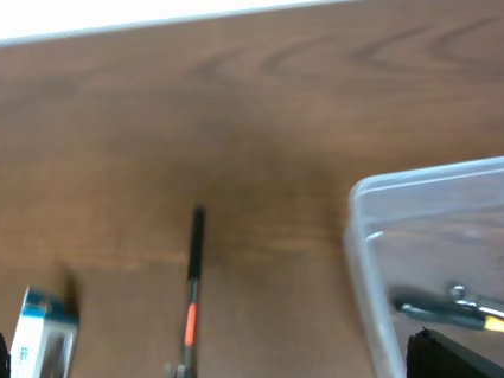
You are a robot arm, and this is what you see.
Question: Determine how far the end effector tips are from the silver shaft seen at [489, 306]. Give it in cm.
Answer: Roughly 36.0 cm.

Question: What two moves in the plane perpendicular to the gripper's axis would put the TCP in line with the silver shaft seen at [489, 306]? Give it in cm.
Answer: 24.9 cm to the right, then 15.8 cm down.

